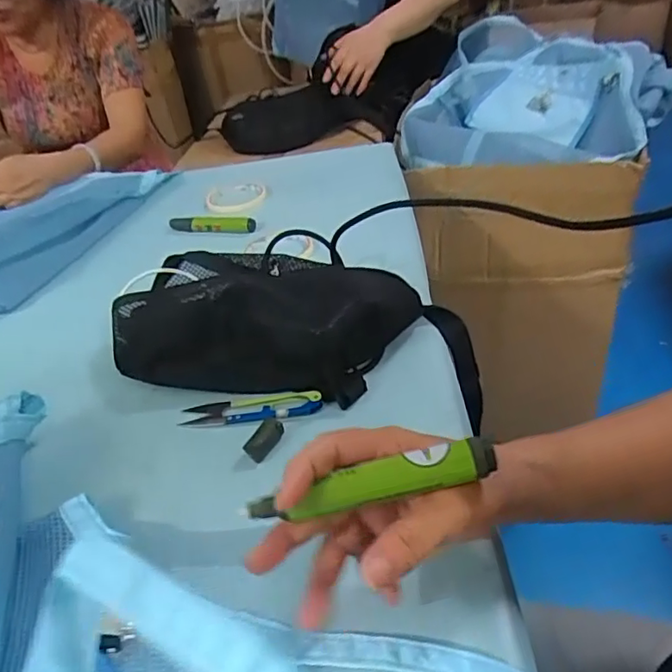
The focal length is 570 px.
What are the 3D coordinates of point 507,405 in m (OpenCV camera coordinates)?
(0.394, 0.159, 1.320)

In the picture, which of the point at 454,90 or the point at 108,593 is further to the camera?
the point at 454,90

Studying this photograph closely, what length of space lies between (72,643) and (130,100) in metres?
1.038

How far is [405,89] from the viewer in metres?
1.199

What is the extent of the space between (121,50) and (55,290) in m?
0.592

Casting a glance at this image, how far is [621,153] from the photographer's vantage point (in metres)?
0.893

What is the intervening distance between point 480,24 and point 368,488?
51.42 inches

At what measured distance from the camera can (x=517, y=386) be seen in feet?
4.210

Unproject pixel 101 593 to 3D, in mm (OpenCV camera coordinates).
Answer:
(-90, 100, 219)

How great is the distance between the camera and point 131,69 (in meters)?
1.100

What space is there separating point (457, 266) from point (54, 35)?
842mm

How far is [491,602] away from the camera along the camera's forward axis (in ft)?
1.054

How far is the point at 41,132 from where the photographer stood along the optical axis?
1122mm

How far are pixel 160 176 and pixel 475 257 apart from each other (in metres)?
0.527

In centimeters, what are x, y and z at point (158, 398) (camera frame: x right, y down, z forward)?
(-15.3, 5.4, 49.1)

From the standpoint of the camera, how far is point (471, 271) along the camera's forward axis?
993 millimetres

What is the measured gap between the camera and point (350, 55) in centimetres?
104.4

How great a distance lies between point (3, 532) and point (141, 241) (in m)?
0.480

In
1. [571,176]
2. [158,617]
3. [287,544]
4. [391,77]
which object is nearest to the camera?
[158,617]

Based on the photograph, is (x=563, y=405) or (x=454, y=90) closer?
(x=454, y=90)

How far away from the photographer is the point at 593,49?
1.029 metres

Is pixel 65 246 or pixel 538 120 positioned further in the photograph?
pixel 538 120

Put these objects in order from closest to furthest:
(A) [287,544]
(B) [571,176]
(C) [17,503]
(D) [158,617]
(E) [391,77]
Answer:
1. (D) [158,617]
2. (A) [287,544]
3. (C) [17,503]
4. (B) [571,176]
5. (E) [391,77]
